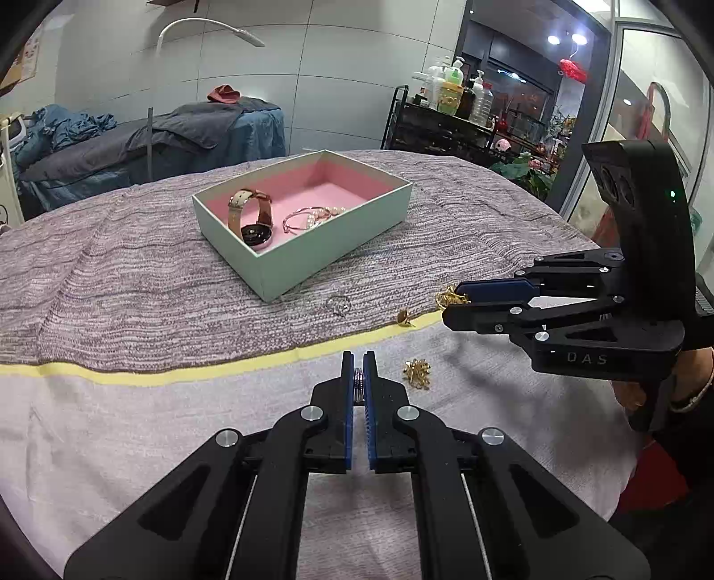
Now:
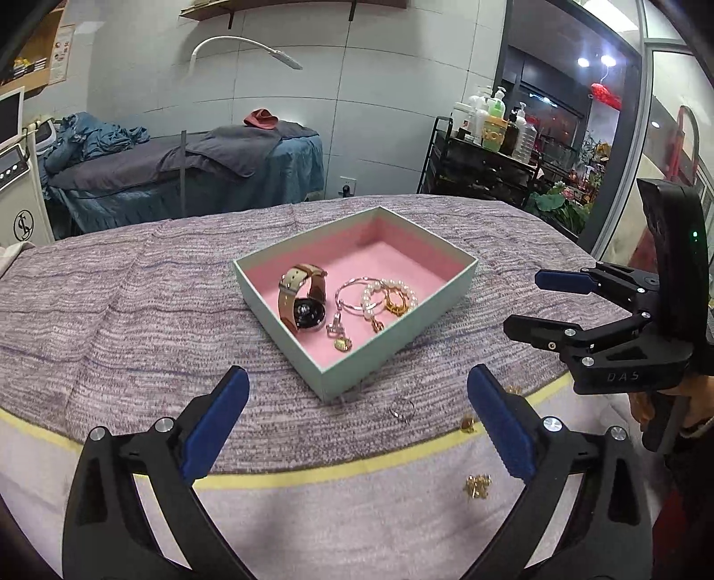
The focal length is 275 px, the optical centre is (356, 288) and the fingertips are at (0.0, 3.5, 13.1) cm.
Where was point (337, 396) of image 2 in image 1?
[277, 297]
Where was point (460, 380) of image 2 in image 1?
[396, 282]
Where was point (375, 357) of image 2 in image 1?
[312, 253]
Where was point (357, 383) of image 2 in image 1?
[296, 285]
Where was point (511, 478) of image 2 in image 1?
[454, 370]
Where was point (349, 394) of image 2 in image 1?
[288, 295]
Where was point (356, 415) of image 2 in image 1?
[294, 310]
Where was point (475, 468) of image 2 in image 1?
[414, 357]
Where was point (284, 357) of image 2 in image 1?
[233, 270]
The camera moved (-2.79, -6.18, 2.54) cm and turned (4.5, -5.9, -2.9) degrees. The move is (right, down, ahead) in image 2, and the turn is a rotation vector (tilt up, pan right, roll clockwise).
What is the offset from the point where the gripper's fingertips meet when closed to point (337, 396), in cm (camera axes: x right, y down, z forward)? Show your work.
Same point in image 1: (277, 297)
Lens distortion: too large to triangulate
Depth ≈ 20.0 cm
Right of the camera ≈ -1.5 cm
Down from the camera ≈ 8.4 cm
From the fingertips = (right, down, depth) - fingertips = (-1.5, 8.4, 20.0) - (0.0, 3.5, 13.1) = (-1.5, 4.9, 6.9) cm
Would the fingertips close on that exact spot? no
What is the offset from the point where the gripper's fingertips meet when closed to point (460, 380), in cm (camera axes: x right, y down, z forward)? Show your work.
Same point in image 1: (396, 282)
Lens distortion: too large to triangulate
Depth ≈ 21.3 cm
Right of the camera ≈ 8.9 cm
Down from the camera ≈ 7.9 cm
From the fingertips = (right, down, depth) - fingertips = (8.9, 7.9, 21.3) - (0.0, 3.5, 13.1) = (8.9, 4.4, 8.2) cm
Would the fingertips close on that exact spot? no
